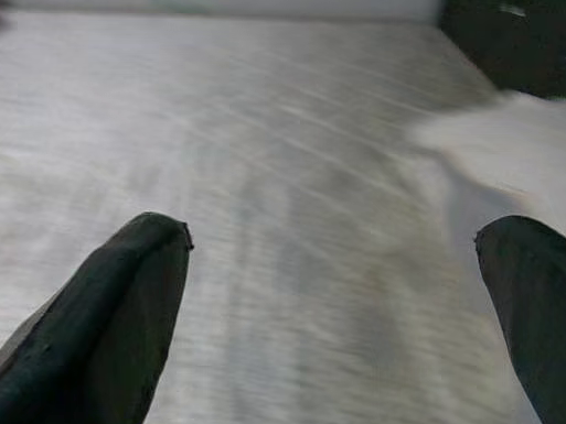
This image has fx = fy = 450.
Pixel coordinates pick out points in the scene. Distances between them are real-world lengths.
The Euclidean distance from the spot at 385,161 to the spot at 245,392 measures 47.1cm.
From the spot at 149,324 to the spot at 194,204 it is 59.4cm.
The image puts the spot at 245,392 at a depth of 44.9cm.
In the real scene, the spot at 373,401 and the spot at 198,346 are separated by 18.9cm, point to point.
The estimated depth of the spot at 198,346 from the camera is 48.6cm.
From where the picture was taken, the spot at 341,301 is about 54.3cm away.
